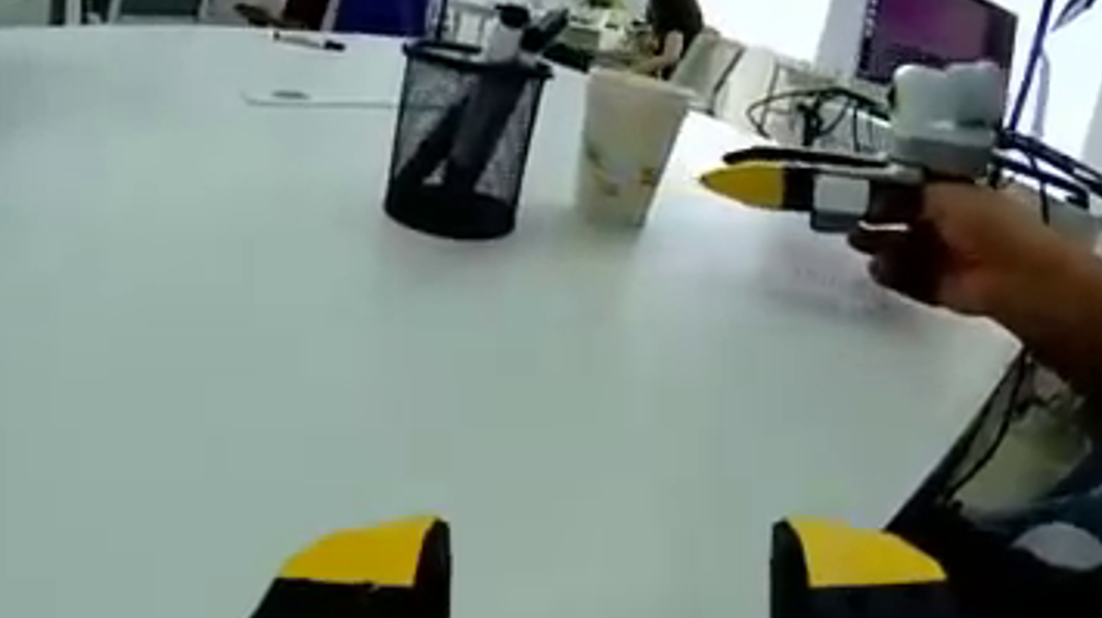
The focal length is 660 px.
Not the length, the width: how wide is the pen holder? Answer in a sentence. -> From the image, the width of the pen holder is estimated at 75 millimeters.
